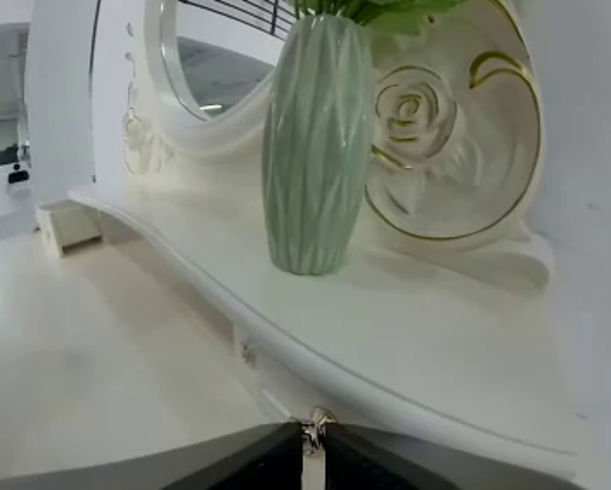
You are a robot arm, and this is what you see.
What's the as-the-crow-flies distance from the raised shelf at (452, 345) to the spot at (343, 103)? Reply in plain English. If something is missing from the image, reply "N/A". Answer: From the raised shelf at (452, 345) to the spot at (343, 103) it is 11.2 centimeters.
Is the spot at (419, 77) more in the foreground than the spot at (128, 286)? Answer: Yes.
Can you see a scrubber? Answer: No.
How far is the spot at (445, 418) from where the picture was taken? Reply in plain English. Answer: Seen from the camera, the spot at (445, 418) lies at a depth of 6.2 centimeters.
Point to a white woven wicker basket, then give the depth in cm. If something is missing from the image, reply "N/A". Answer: N/A
